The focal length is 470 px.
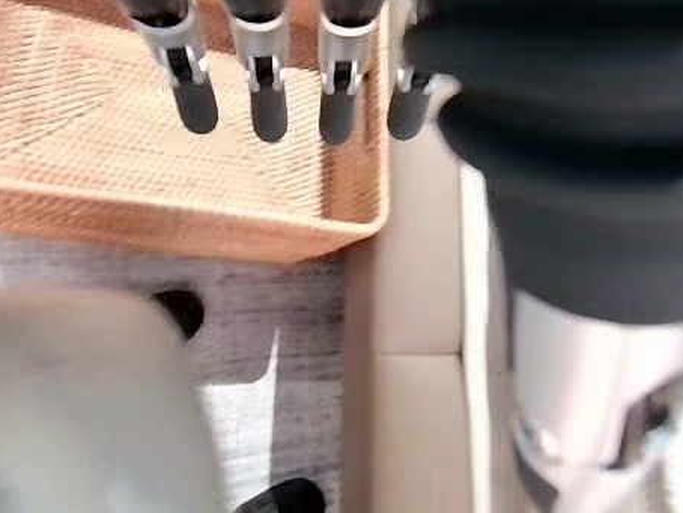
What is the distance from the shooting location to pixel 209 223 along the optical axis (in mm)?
404

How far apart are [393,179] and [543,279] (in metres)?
0.389

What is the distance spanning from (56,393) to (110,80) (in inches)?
16.43

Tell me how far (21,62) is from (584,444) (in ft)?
1.859

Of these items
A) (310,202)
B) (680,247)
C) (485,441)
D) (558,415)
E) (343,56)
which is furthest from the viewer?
(310,202)

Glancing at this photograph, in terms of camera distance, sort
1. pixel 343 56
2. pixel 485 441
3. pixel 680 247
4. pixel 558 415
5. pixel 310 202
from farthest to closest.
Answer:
pixel 310 202 > pixel 485 441 > pixel 343 56 > pixel 558 415 > pixel 680 247

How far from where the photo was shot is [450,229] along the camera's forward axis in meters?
0.460

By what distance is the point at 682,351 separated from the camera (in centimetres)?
8.8

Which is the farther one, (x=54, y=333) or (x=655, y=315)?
(x=54, y=333)

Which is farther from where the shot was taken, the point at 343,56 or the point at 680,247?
the point at 343,56

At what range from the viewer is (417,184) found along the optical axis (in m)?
0.466

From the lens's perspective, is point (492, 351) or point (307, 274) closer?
point (492, 351)

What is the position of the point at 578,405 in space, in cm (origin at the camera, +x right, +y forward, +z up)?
(5.0, 10.1, -3.1)

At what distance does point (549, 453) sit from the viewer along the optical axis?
117 millimetres

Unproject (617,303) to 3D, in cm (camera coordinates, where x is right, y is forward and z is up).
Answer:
(4.4, 7.7, -0.8)

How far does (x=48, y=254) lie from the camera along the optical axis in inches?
21.72

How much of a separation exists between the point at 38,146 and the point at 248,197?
20.9cm

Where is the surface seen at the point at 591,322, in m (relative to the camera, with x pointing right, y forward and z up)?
(0.043, 0.083, -0.012)

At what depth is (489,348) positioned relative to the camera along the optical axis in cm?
42.8

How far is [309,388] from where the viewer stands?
24.20 inches

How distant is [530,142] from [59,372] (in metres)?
0.196

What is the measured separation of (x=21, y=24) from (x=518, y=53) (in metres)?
0.577

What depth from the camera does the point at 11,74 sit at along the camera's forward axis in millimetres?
458
